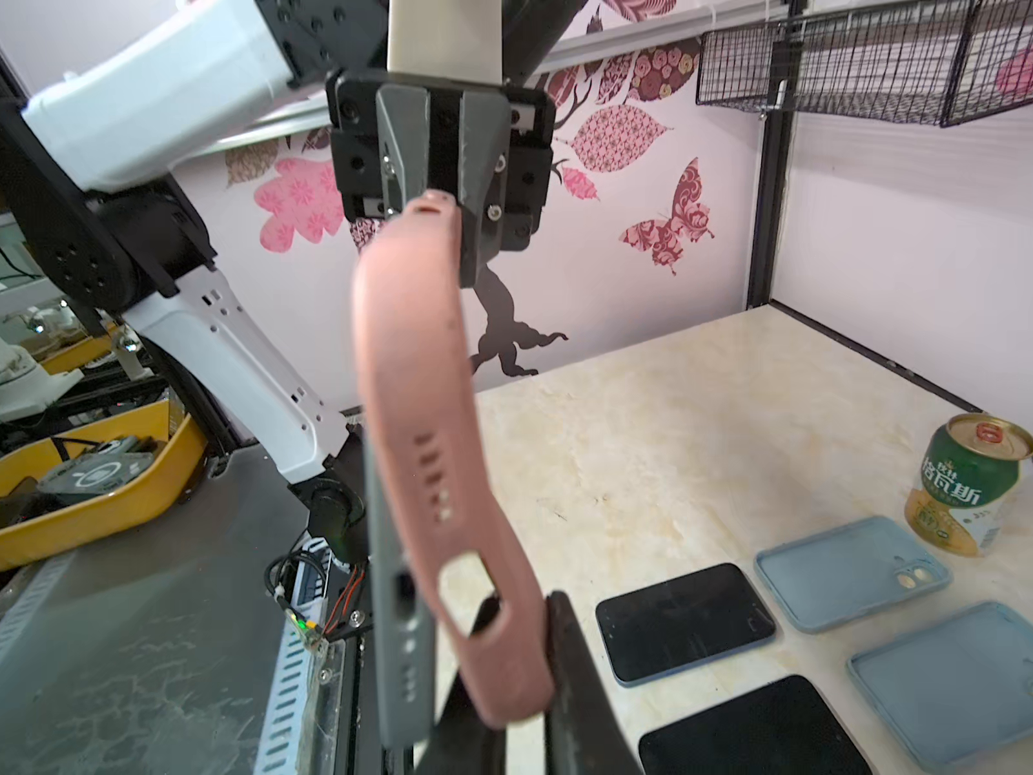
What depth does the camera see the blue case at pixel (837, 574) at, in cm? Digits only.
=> 40.7
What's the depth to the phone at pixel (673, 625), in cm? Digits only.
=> 39.0
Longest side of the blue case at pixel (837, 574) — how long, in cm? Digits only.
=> 15.0
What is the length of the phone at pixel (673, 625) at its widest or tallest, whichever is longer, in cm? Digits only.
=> 14.7
